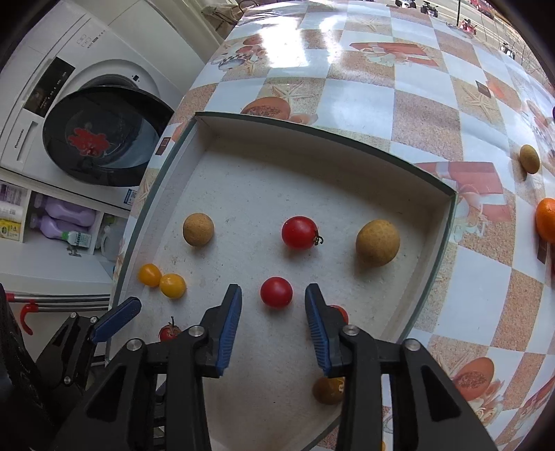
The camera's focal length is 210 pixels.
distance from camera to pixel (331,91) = 16 centimetres
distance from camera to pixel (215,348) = 7 centimetres
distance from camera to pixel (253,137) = 16 centimetres
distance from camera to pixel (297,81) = 17 centimetres
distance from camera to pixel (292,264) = 14 centimetres
